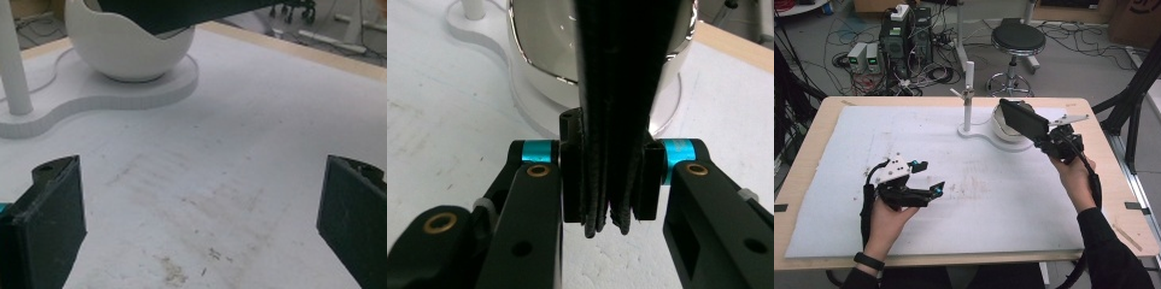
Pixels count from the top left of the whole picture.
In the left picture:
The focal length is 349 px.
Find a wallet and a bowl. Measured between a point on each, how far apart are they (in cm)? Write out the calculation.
Wallet: at (184, 2), depth ~ 31.3 cm
Bowl: at (128, 50), depth ~ 33.2 cm
Offset across the image ~ 6.4 cm
Depth offset = 33.2 - 31.3 = 1.9 cm
Total distance = sqrt(offset across the image**2 + depth offset**2) = sqrt(6.4**2 + 1.9**2) = 6.7 cm
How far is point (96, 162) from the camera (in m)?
0.29
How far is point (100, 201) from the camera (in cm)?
25.3
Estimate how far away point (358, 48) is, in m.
2.65
